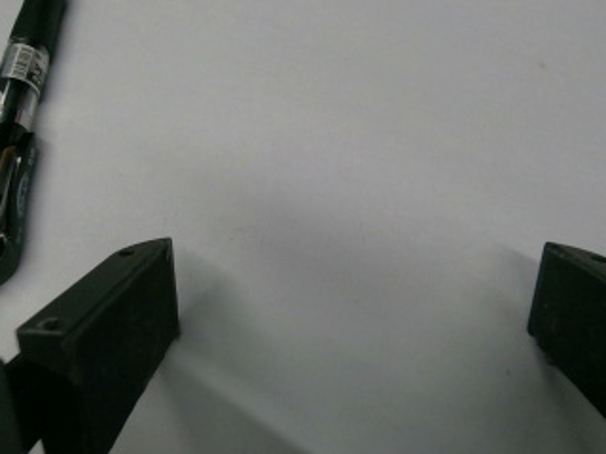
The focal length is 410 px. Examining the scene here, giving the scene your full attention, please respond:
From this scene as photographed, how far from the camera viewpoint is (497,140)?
12.4 cm

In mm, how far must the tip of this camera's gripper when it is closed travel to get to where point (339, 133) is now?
40

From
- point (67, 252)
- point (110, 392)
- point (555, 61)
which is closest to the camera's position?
point (110, 392)

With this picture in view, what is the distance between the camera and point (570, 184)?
0.116m

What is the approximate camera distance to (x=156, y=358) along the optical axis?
8.0 centimetres

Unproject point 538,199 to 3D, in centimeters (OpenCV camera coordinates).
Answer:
(6.6, -0.8, 11.4)

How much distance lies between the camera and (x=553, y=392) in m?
0.090

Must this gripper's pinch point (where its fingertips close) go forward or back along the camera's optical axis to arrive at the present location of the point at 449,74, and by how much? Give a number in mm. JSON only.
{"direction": "forward", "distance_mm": 25}

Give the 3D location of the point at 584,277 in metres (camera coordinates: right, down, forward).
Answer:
(0.049, 0.009, 0.071)

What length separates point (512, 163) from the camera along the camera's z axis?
0.120m

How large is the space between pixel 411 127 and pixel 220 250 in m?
0.069

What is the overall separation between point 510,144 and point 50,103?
0.146 metres

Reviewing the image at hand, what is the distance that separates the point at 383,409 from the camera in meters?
0.089

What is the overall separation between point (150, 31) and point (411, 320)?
135 millimetres

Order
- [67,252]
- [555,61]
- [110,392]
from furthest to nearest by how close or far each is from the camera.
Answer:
[555,61] → [67,252] → [110,392]

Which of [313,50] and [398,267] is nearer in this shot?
[398,267]

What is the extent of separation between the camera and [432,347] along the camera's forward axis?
0.095 meters

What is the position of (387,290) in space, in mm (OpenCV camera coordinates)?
(21, 16, 102)

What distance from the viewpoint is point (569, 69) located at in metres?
0.139

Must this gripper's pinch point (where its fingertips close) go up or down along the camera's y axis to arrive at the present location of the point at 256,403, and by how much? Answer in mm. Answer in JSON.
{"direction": "down", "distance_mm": 30}

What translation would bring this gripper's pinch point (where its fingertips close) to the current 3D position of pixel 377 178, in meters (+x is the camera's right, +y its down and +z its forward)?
(0.010, -0.022, 0.006)

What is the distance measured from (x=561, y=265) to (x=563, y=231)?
0.039 metres

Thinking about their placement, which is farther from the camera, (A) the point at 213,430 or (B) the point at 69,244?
(B) the point at 69,244

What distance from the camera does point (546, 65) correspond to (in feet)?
0.457

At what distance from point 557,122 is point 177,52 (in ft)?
0.422

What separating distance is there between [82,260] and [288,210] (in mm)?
55

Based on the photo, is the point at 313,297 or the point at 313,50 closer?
the point at 313,297
